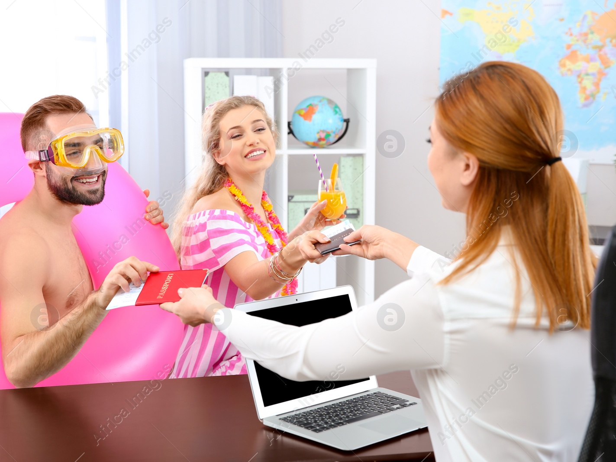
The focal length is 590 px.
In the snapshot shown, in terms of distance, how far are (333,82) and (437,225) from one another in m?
1.07

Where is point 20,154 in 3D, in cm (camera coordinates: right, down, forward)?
(-78, -21, 159)

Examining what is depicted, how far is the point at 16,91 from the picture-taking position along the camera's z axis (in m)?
2.64

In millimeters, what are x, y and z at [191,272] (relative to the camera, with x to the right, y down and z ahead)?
(-264, 93, 1335)

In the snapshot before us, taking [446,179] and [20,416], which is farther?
[20,416]

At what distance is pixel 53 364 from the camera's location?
1442mm

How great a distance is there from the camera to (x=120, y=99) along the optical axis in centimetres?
297

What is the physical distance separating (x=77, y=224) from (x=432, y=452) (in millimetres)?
1178

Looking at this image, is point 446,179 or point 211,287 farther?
point 211,287

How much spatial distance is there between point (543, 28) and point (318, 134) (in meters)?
1.34

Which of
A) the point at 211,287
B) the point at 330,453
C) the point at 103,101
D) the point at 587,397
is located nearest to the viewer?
the point at 587,397

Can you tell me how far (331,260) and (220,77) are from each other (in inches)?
42.4

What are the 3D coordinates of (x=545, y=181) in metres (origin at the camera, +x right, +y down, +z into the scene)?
(0.36, -0.07, 0.89)

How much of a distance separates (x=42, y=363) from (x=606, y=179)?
8.98ft

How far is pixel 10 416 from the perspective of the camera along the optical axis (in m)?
1.17

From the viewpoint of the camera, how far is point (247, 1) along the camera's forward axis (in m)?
3.17

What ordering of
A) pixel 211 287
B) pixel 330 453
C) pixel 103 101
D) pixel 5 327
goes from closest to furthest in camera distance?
pixel 330 453
pixel 5 327
pixel 211 287
pixel 103 101

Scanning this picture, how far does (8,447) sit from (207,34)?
2.48 meters

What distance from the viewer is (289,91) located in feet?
11.0

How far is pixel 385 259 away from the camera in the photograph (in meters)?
3.66

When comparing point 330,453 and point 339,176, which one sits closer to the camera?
point 330,453

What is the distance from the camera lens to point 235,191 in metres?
1.87

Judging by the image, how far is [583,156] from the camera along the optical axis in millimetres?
3055
